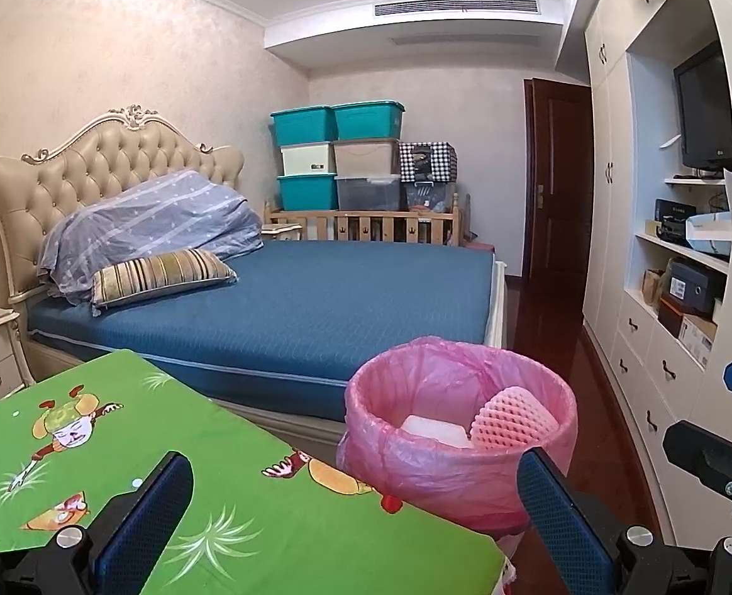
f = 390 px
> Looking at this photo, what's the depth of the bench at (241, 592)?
I'd say 0.2 m.
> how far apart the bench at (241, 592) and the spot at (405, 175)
Roughly 3.2 m in a straight line.
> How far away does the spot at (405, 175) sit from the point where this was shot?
That's 3.1 m.
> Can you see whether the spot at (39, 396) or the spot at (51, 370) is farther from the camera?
The spot at (51, 370), by depth.
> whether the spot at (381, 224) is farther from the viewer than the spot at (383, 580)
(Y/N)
Y
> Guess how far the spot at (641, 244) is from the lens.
1.6 m or so.
